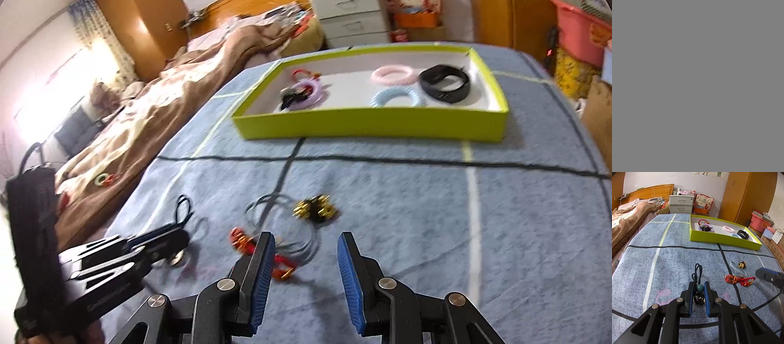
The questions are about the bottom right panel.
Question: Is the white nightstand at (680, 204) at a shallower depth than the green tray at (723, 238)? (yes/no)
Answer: no

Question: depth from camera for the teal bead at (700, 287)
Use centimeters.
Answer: 11 cm

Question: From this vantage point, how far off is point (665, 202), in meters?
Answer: 1.09 m

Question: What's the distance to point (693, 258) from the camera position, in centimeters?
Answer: 17 cm

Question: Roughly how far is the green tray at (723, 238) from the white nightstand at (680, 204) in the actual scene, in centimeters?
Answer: 122 cm

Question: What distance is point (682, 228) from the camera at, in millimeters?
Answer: 263 mm

